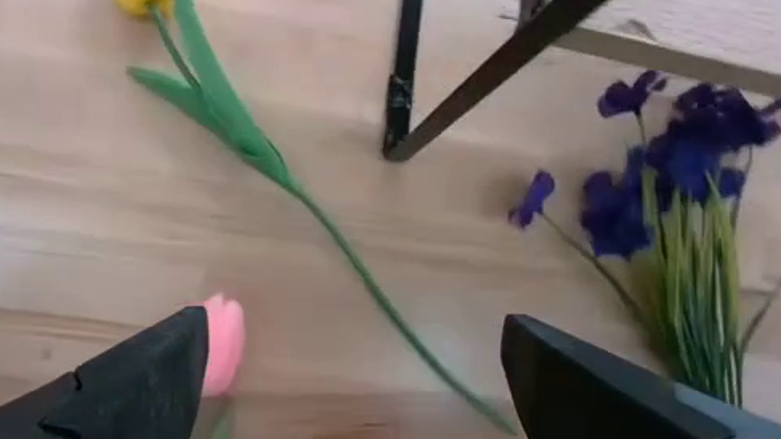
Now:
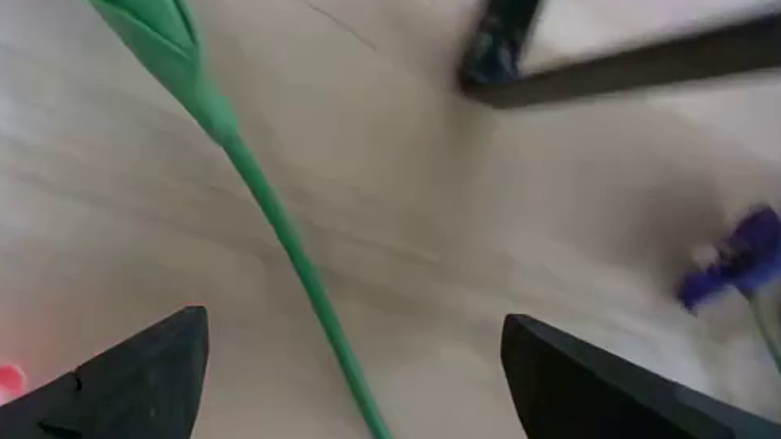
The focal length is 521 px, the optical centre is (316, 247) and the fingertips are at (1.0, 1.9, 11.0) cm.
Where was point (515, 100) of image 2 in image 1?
[407, 154]
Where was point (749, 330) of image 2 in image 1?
[556, 233]
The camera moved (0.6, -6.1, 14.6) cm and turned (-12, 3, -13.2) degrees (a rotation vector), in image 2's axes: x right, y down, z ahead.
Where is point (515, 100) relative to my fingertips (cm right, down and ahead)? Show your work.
In image 1: (407, 154)
Lens distortion: small
Corrected for the turn = (407, 154) rotated by (12, -3, 13.2) degrees = (416, 60)
Shift in x = 416 - 515 = -99 px
Pixels from centre = 416 - 316 = 100 px
Depth = (focal length × move right - pixels from centre × move ahead) / shift = (521 × 0.6 - 100 × 14.6) / (-99) = (312.6 - 1460) / (-99) = -1147.4 / (-99) = 11.6 cm
Right of the camera = (x - centre x) × depth / focal length = (515 - 316) × 11.6 / 521 = 4.4 cm
Down from the camera = (y - centre y) × depth / focal length = (100 - 247) × 11.6 / 521 = -3.3 cm
Offset = (right, down, depth) - fingertips = (4.4, -3.3, 11.6) - (1.0, 1.9, 11.0) = (3.4, -5.2, 0.6) cm
Between the fingers? no
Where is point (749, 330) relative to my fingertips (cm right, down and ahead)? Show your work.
In image 1: (556, 233)
Lens distortion: small
Corrected for the turn = (556, 233) rotated by (12, -3, 13.2) degrees = (537, 177)
Shift in x = 537 - 749 = -212 px
Pixels from centre = 537 - 316 = 221 px
Depth = (focal length × move right - pixels from centre × move ahead) / shift = (521 × 0.6 - 221 × 14.6) / (-212) = (312.6 - 3226.6) / (-212) = -2914 / (-212) = 13.7 cm
Right of the camera ≈ 11.6 cm
Down from the camera ≈ 2.2 cm
Offset = (right, down, depth) - fingertips = (11.6, 2.2, 13.7) - (1.0, 1.9, 11.0) = (10.6, 0.3, 2.7) cm
Between the fingers? no
